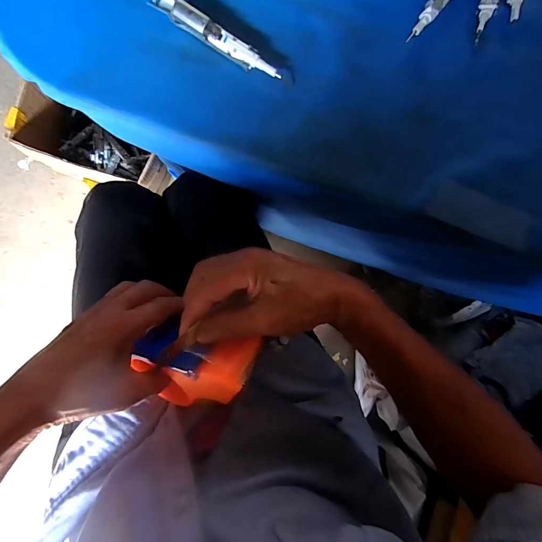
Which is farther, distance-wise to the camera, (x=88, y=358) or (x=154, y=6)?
(x=154, y=6)

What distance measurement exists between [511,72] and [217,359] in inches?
16.65

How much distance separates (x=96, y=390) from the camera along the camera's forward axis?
0.264 meters

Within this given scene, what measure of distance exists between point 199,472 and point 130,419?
11.0cm

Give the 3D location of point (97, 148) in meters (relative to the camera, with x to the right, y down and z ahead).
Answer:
(-0.445, -0.316, 0.818)

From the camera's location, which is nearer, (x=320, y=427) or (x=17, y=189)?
(x=320, y=427)

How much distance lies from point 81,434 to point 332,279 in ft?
1.022

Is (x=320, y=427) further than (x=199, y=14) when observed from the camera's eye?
Yes

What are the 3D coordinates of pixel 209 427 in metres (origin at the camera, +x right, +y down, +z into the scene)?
(-0.060, 0.152, 0.326)

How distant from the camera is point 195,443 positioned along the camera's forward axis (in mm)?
318

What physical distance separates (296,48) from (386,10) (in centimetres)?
10.5

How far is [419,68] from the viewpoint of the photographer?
1.042 ft

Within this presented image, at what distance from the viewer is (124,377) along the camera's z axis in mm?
280

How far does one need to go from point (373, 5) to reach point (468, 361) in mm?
849

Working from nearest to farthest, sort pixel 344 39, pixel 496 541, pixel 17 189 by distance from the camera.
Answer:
pixel 496 541 < pixel 344 39 < pixel 17 189

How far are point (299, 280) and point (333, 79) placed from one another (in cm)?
20.8

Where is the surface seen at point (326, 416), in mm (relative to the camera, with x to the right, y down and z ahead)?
(61, 159, 365)

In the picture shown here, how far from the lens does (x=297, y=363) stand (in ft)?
1.264

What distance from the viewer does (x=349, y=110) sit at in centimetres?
31.3

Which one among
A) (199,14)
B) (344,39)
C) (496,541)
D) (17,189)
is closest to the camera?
(496,541)

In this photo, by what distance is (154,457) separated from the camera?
0.324m

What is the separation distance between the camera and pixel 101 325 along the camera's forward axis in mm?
271

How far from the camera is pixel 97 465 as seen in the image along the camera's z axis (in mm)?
348
